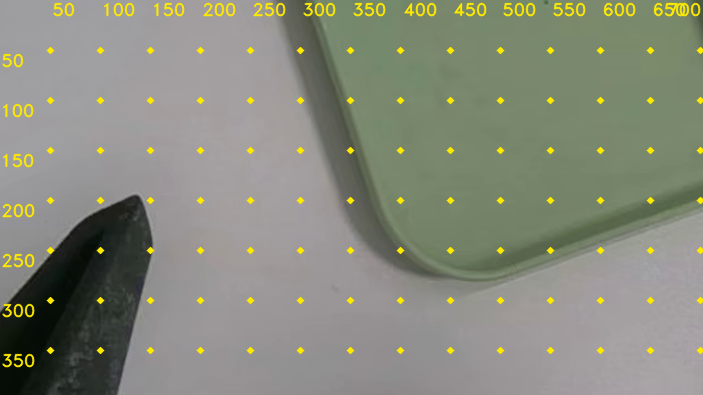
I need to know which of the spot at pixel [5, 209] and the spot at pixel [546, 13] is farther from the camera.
the spot at pixel [546, 13]
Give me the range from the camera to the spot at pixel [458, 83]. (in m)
0.283 m
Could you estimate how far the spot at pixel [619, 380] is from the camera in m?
0.282 m
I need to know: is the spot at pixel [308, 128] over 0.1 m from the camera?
yes
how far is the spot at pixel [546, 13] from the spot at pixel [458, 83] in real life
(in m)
0.044 m
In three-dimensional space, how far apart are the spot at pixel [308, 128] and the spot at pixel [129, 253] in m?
0.161 m
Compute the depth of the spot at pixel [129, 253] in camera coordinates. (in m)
0.111 m
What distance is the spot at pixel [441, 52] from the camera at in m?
0.283 m
